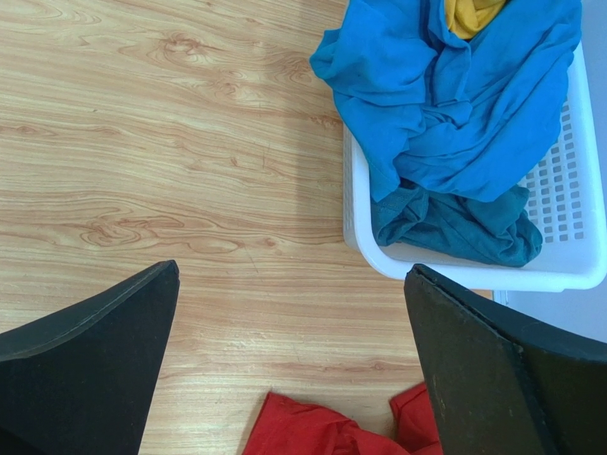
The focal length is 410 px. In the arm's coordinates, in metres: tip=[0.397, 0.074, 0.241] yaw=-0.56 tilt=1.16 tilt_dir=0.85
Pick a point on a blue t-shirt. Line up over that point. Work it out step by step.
Blue t-shirt: at (453, 86)
Spot straight below the gripper: (208, 307)
Offset right in the picture: about 0.151 m
Offset up in the picture: about 0.153 m
Picture right, in the arm's axes = (cos(yaw), sin(yaw)) = (cos(-0.56), sin(-0.56)) = (0.847, -0.531)
Picture up, in the arm's axes = (-sin(yaw), cos(yaw)) = (0.531, 0.847)
Move = offset right * picture right + offset up * picture up = 0.151 * (0.847, -0.531) + 0.153 * (0.531, 0.847) = (0.209, 0.049) m
Goal = tip + move = (0.397, 0.074) + (0.209, 0.049) = (0.606, 0.123) m
Length of the move = sqrt(0.209^2 + 0.049^2) = 0.215 m
Lined up before the move (within 0.02 m)? 0.215 >= 0.02, so no
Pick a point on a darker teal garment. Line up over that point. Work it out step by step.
Darker teal garment: at (453, 228)
Spot straight below the gripper: (208, 307)
Offset right in the picture: about 0.199 m
Offset up in the picture: about 0.065 m
Picture right, in the arm's axes = (cos(yaw), sin(yaw)) = (cos(-0.56), sin(-0.56)) = (0.847, -0.531)
Picture up, in the arm's axes = (-sin(yaw), cos(yaw)) = (0.531, 0.847)
Move = offset right * picture right + offset up * picture up = 0.199 * (0.847, -0.531) + 0.065 * (0.531, 0.847) = (0.203, -0.051) m
Goal = tip + move = (0.397, 0.074) + (0.203, -0.051) = (0.600, 0.023) m
Length of the move = sqrt(0.203^2 + (-0.051)^2) = 0.209 m
Lined up before the move (within 0.02 m)? 0.209 >= 0.02, so no
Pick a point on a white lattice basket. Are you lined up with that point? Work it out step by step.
White lattice basket: at (576, 256)
Spot straight below the gripper: (208, 307)
Offset right in the picture: about 0.331 m
Offset up in the picture: about 0.045 m
Picture right, in the arm's axes = (cos(yaw), sin(yaw)) = (cos(-0.56), sin(-0.56)) = (0.847, -0.531)
Picture up, in the arm's axes = (-sin(yaw), cos(yaw)) = (0.531, 0.847)
Move = offset right * picture right + offset up * picture up = 0.331 * (0.847, -0.531) + 0.045 * (0.531, 0.847) = (0.304, -0.138) m
Goal = tip + move = (0.397, 0.074) + (0.304, -0.138) = (0.701, -0.064) m
Length of the move = sqrt(0.304^2 + (-0.138)^2) = 0.334 m
Lined up (within 0.02 m)? 0.334 >= 0.02, so no
